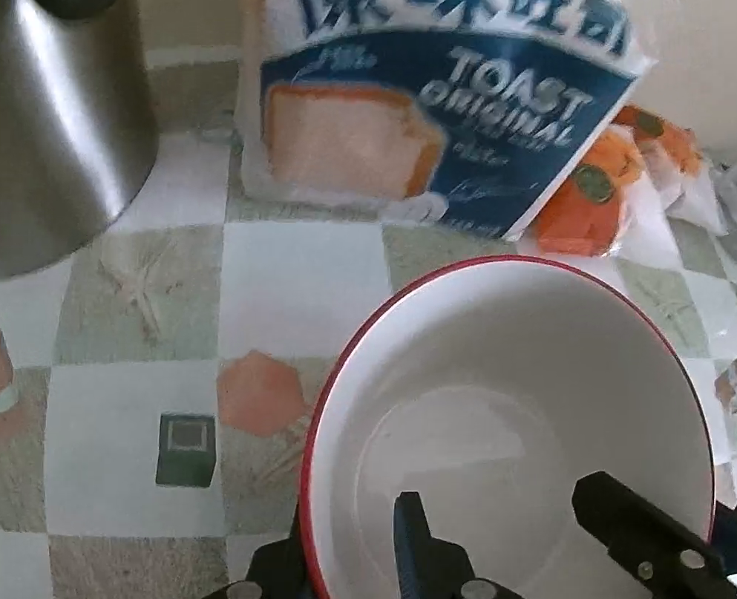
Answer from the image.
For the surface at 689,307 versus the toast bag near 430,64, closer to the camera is the toast bag near 430,64.
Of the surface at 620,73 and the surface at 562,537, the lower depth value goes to the surface at 620,73.
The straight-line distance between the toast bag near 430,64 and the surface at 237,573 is 17 centimeters.
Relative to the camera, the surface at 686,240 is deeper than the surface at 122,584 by 15 centimeters.
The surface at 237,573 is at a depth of 12 centimeters.
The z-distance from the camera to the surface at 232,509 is 13 centimeters.
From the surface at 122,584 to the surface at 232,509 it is 5 centimeters.
